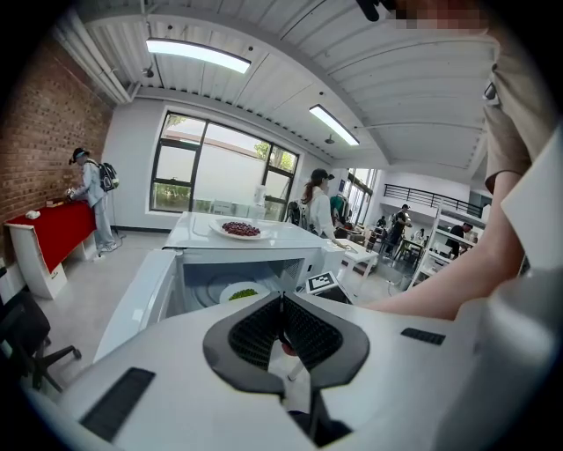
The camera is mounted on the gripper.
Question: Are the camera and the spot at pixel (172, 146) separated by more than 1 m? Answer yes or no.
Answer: Yes

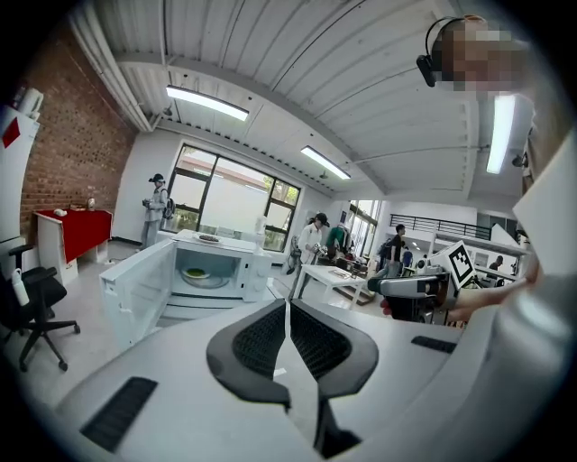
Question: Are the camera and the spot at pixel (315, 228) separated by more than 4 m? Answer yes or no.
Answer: No

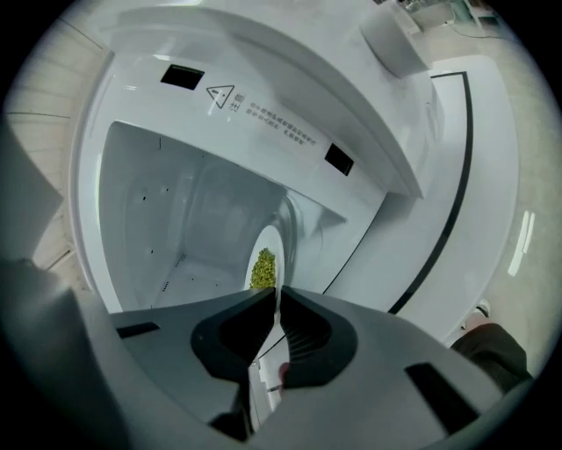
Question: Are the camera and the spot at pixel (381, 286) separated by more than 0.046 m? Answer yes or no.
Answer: Yes

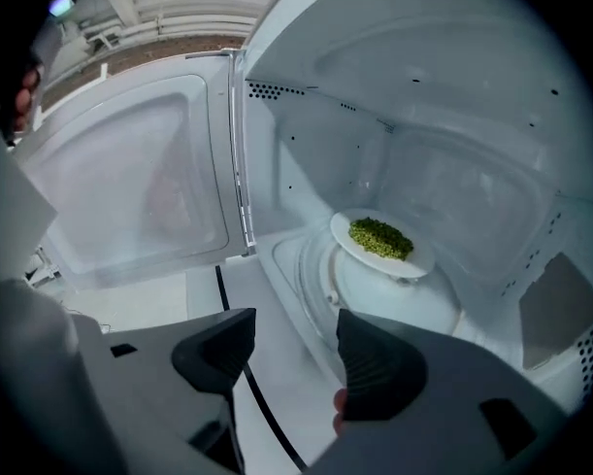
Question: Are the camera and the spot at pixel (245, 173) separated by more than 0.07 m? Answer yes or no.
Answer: Yes

